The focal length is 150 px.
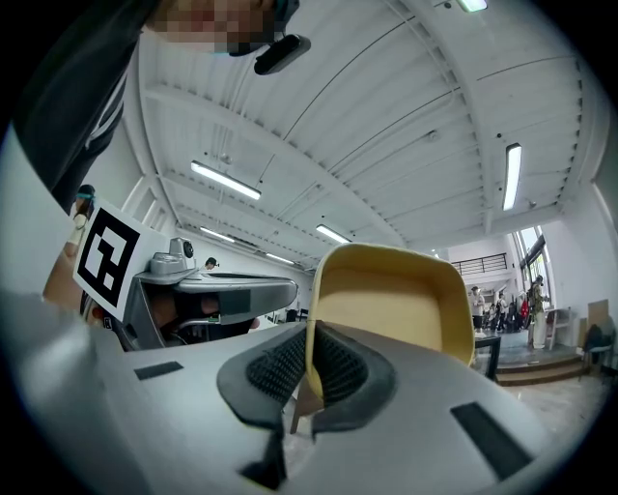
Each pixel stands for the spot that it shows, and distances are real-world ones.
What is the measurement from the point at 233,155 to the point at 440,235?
5.037m

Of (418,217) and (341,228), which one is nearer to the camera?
(418,217)

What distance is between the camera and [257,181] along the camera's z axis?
262.4cm

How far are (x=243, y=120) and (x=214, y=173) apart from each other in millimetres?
1023

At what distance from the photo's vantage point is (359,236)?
404.0 cm

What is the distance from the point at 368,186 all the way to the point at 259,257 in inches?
194.28

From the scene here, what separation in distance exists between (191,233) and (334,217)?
18.518 ft

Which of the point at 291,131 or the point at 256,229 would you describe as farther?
the point at 256,229

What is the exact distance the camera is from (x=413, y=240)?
3669 millimetres

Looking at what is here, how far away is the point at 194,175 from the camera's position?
256.5 cm

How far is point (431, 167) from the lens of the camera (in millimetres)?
1676

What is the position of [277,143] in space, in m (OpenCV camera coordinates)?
(-0.487, -1.434, 1.755)

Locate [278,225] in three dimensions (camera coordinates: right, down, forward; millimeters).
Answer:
(-945, -585, 3958)

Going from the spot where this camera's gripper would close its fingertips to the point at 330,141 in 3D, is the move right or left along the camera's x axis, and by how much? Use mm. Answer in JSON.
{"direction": "right", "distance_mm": 252}

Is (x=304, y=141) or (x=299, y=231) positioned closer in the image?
(x=304, y=141)

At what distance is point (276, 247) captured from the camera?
5.637 meters

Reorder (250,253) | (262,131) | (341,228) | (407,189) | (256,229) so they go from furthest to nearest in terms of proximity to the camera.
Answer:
(250,253), (256,229), (341,228), (407,189), (262,131)

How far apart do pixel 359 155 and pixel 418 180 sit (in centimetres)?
108.0

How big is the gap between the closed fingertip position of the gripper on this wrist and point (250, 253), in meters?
6.210

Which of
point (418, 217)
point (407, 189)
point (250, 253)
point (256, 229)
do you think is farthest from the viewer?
point (250, 253)

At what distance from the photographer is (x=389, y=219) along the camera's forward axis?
10.189 feet

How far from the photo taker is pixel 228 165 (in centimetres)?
198.5

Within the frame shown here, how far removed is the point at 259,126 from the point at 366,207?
229.6cm

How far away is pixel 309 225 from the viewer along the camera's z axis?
3.952m

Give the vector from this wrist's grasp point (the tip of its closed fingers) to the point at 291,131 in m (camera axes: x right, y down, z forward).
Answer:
(-0.285, -1.618, 1.555)

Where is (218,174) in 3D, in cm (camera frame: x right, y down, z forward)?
(-156.6, -120.6, 204.6)
